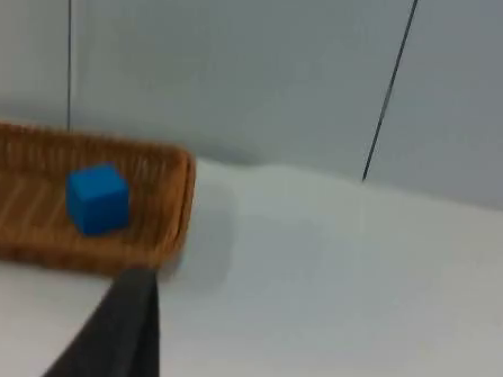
> If you guide a person facing the camera toward the basket at (35, 169) by clock directions, with 12 straight ahead, is it closer to 3 o'clock or 9 o'clock?
3 o'clock
> Does the right half of the photo contain less or more of the blue block at (97, 191) than the left half?
less
> Would it be a mistake to say the basket at (35, 169) is bigger than the blue block at (97, 191)?
no
